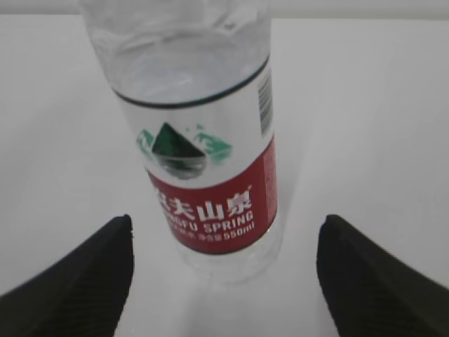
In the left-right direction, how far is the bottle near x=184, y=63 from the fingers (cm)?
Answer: With respect to the gripper tips, the lateral displacement of the bottle near x=184, y=63 is 1.2 cm left.
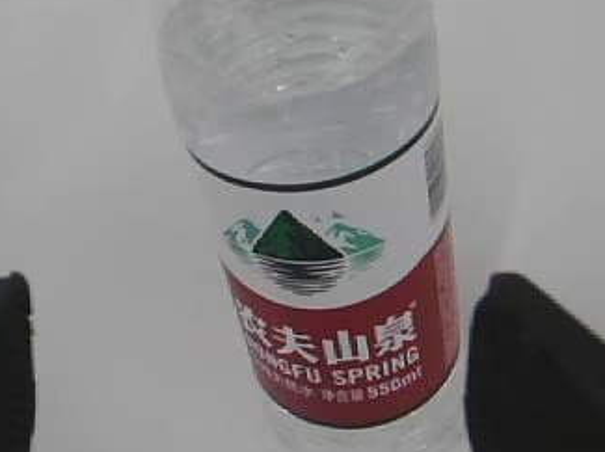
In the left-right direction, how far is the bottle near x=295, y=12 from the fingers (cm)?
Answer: With respect to the gripper tips, the lateral displacement of the bottle near x=295, y=12 is 1.3 cm right.
